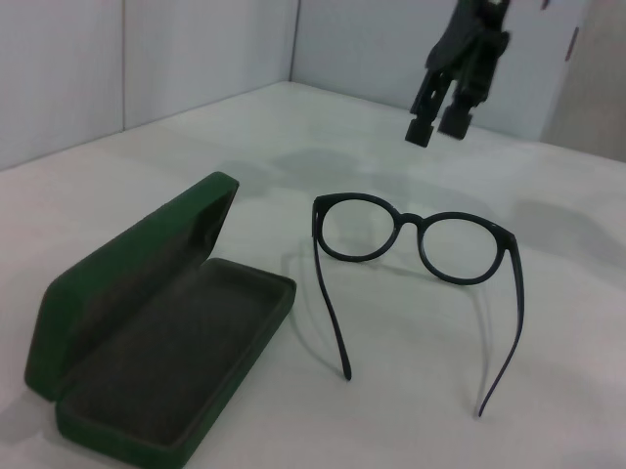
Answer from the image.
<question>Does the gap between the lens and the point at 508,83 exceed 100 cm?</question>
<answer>no</answer>
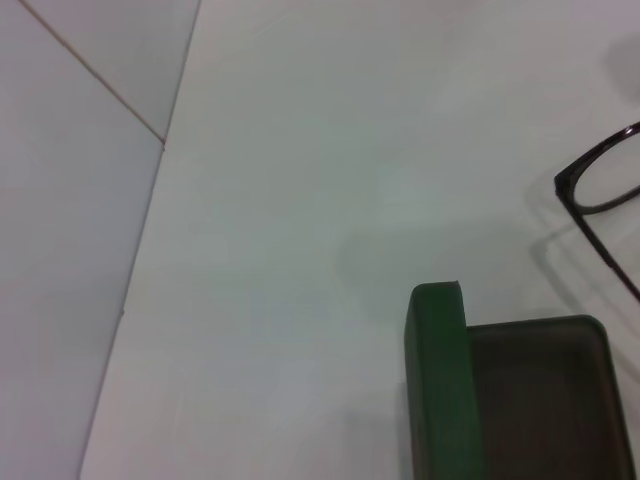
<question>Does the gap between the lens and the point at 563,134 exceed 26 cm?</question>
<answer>yes</answer>
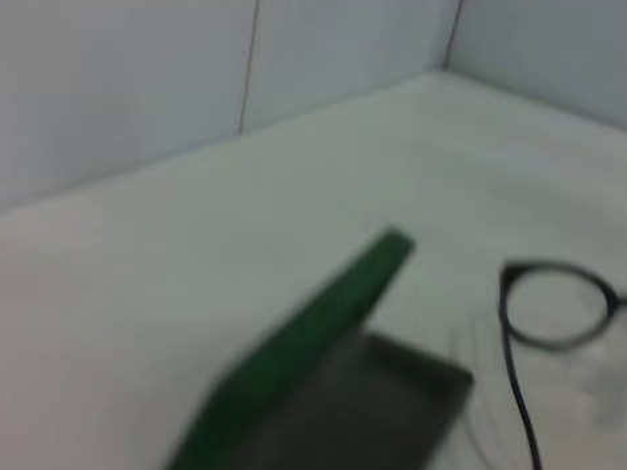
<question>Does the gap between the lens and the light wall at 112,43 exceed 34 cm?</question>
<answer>yes</answer>
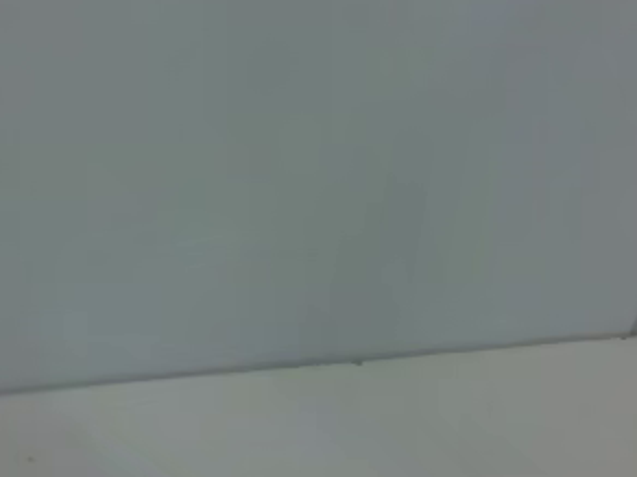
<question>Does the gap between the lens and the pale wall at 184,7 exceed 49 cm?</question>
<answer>no</answer>
